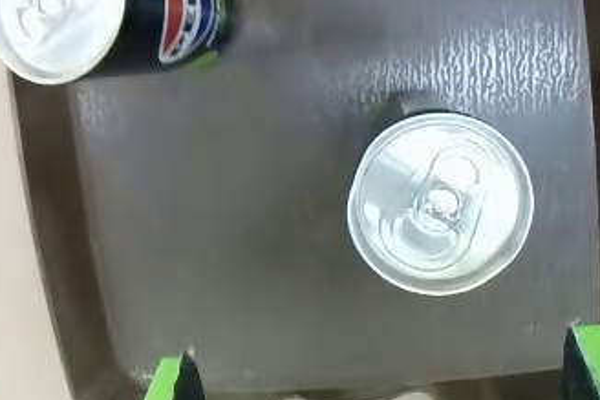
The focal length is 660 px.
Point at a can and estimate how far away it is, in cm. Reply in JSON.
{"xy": [439, 203], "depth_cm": 17.8}
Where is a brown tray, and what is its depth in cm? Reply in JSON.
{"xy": [300, 37], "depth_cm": 29.6}
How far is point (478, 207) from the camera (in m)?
0.18
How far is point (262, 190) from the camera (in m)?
0.31
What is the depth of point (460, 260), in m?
0.18
